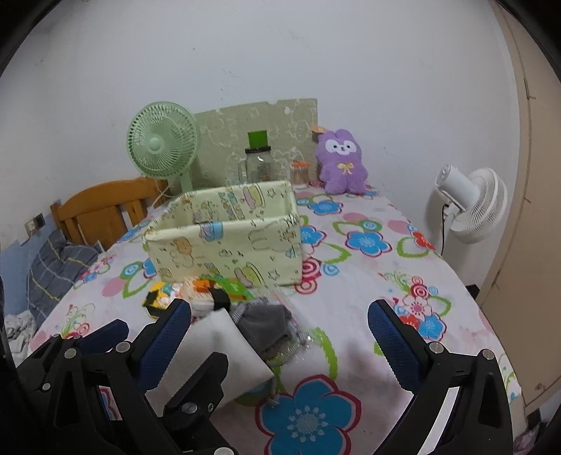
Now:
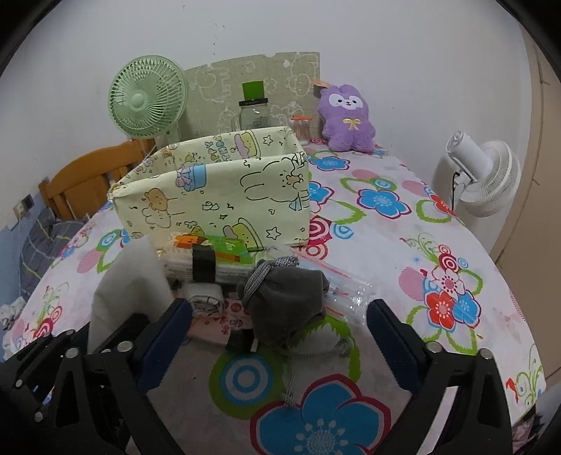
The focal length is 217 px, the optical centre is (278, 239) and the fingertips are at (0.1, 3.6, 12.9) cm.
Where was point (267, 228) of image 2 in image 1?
[268, 271]
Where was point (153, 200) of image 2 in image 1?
[179, 245]
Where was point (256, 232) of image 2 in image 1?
[260, 273]
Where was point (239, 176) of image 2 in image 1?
[248, 232]
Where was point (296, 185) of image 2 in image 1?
[290, 240]
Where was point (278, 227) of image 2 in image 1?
[277, 270]
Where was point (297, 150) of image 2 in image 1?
[291, 211]
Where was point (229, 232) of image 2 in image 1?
[239, 273]
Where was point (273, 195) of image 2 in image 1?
[273, 246]
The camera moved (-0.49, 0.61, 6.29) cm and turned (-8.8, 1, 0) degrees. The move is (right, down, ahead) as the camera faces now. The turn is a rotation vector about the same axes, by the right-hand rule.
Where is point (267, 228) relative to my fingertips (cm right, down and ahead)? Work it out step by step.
Match in image 1: (268, 271)
Lens distortion: small
With the camera's turn undone = (268, 271) rotated by (8.8, -1, 0) degrees = (264, 237)
Parallax in y = 237 - 228 = 9 px, too small to triangulate
Depth ~ 19.8 cm
Right of the camera = (x - centre x) * depth / focal length = (267 - 278) * 19.8 / 217 = -1.0 cm
Down from the camera = (y - centre y) * depth / focal length = (228 - 239) * 19.8 / 217 = -1.0 cm
Offset = (right, down, depth) - fingertips = (-1.0, -1.0, 19.8) - (0.1, 3.6, 12.9) = (-1.1, -4.6, 6.9) cm
Between the fingers? no
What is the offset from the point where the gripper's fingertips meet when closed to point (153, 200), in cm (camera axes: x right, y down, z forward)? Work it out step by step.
Match in image 1: (179, 245)
Lens distortion: too large to triangulate
Depth ~ 16.8 cm
Right of the camera ~ -11.3 cm
Down from the camera ~ -3.5 cm
Offset = (right, down, depth) - fingertips = (-11.3, -3.5, 16.8) - (0.1, 3.6, 12.9) = (-11.4, -7.1, 3.9) cm
Between the fingers? no
